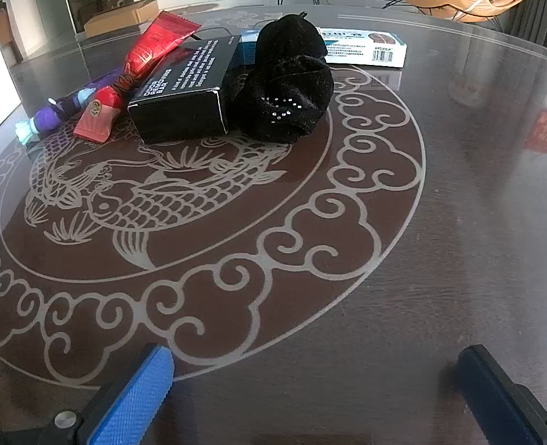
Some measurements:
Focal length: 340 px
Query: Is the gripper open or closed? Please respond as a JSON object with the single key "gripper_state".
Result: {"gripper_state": "open"}
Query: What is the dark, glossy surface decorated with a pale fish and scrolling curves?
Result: It is a tabletop.
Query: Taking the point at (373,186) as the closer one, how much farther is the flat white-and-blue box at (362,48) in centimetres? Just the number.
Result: 8.5
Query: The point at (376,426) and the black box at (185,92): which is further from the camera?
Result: black box at (185,92)
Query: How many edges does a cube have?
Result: Twelve edges
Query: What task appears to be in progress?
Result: Picking up items from a table
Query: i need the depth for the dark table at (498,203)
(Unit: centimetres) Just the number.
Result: 15.0
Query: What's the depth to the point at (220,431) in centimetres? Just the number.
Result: 9.7
